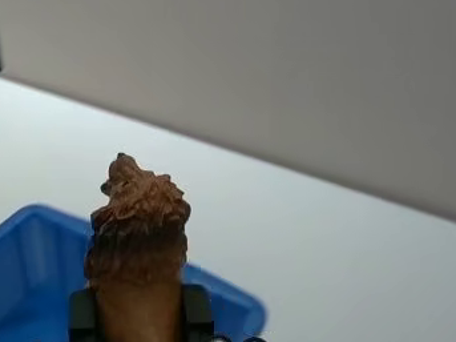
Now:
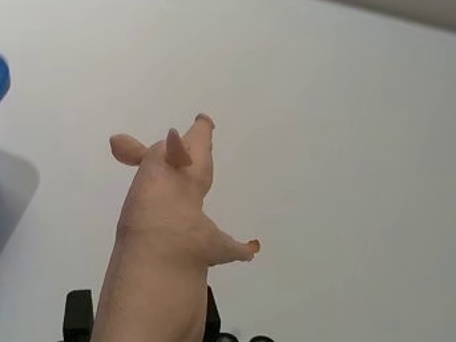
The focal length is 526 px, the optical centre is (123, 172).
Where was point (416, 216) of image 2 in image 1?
out of view
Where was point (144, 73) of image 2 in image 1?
[352, 303]
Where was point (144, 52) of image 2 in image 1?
[351, 282]
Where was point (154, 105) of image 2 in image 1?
[362, 335]
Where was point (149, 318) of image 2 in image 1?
out of view
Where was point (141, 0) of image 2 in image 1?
[347, 232]
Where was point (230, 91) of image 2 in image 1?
[433, 329]
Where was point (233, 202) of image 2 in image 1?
out of view
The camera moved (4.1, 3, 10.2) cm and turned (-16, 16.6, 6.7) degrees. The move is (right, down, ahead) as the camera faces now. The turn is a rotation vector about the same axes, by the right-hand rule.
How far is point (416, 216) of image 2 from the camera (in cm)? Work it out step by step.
Match in image 1: out of view, so can't triangulate
Depth ~ 27.5 cm
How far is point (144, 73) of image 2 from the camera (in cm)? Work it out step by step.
Match in image 1: (352, 303)
Lens distortion: small
Without the rotation = (352, 303) rotated by (16, -16.6, -6.7) degrees = (187, 132)
Shift in y = 132 - 73 = 59 px
Pixels from centre = 132 - 172 = -40 px
Depth = (focal length * move down - pixels from centre * move ahead) / shift = (526 * 3 - (-40) * 10.2) / 59 = (1578 - (-408)) / 59 = 1986 / 59 = 33.7 cm
